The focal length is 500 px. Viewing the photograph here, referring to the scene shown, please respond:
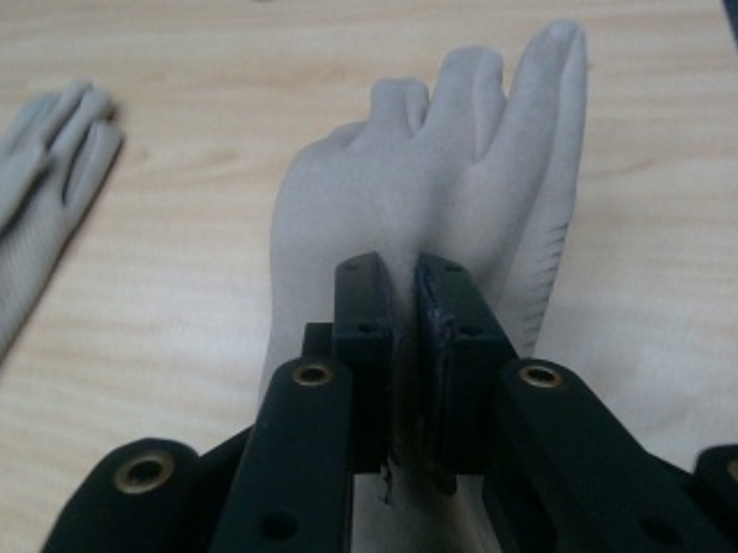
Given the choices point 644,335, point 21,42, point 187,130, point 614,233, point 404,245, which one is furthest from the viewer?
point 21,42

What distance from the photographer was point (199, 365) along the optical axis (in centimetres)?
18.2

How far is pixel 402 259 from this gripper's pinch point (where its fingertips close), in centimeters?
1.1

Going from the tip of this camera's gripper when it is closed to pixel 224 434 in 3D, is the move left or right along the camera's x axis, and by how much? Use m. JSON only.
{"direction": "left", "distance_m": 0.053}

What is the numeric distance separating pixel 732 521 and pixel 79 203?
255mm

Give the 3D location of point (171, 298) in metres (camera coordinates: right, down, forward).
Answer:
(-0.080, 0.009, 0.201)

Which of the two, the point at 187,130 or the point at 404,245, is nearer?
the point at 404,245

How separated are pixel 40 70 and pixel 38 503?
27.9cm

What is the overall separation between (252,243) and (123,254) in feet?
0.20

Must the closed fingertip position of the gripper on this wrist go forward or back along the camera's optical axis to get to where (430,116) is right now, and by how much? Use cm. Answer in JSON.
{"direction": "forward", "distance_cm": 2.4}

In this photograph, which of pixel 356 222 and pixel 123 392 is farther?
pixel 123 392

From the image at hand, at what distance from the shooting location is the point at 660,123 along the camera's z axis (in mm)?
217

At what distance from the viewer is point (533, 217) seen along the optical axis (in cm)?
12.8

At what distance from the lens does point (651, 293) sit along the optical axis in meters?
0.17

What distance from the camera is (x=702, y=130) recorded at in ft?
0.69

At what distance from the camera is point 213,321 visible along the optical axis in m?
0.19

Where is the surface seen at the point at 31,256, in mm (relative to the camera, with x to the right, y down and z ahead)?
(-150, -9, 215)

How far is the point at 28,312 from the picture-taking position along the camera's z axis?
0.678ft

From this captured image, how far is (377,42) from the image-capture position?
0.905ft

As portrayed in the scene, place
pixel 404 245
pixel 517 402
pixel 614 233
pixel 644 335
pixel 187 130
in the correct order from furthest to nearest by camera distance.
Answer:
pixel 187 130 → pixel 614 233 → pixel 644 335 → pixel 404 245 → pixel 517 402

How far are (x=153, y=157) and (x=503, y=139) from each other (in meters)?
0.19

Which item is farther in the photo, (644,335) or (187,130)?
(187,130)

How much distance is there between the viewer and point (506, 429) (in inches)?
2.70

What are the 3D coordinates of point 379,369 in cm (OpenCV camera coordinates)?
(0.2, 1.4, 7.7)

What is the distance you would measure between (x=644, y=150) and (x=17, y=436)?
0.878 feet

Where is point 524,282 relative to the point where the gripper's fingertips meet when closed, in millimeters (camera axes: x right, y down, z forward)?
(35, -5, 16)

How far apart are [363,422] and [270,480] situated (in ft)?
0.09
